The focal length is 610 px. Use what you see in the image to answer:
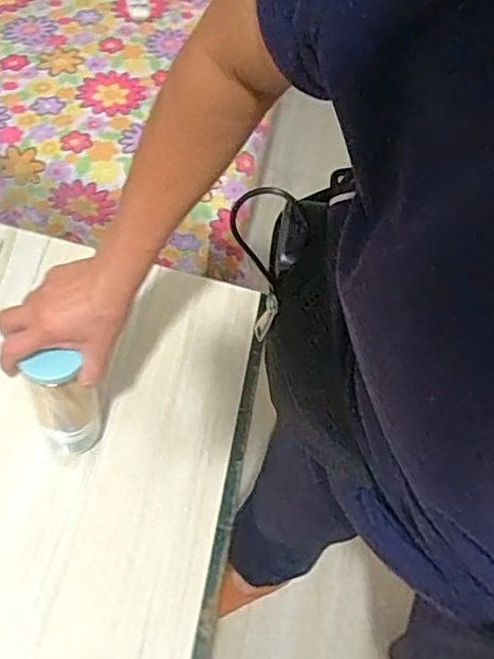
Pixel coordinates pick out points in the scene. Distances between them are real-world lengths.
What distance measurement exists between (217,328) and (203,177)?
15.59 inches

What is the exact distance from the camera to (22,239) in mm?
816

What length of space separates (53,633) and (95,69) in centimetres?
106.1

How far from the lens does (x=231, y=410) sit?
0.768m

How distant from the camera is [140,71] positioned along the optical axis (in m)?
1.246

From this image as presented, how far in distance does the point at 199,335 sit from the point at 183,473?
6.75 inches

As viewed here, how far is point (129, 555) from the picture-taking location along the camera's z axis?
0.681m

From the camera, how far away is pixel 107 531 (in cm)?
68.6

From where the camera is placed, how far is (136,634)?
64.8cm

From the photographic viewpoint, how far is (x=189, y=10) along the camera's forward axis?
136.7cm

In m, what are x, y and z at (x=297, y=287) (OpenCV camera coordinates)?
(0.029, -0.030, 0.388)

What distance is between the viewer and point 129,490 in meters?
0.708

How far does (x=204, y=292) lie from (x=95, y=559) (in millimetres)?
347

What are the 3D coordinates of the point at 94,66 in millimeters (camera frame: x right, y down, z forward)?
(-334, -581, 1230)

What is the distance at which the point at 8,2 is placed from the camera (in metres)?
1.278

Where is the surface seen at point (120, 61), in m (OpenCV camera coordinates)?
(-0.281, -0.596, 1.250)

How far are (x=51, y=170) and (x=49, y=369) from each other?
0.727m

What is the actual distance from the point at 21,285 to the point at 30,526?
294 millimetres
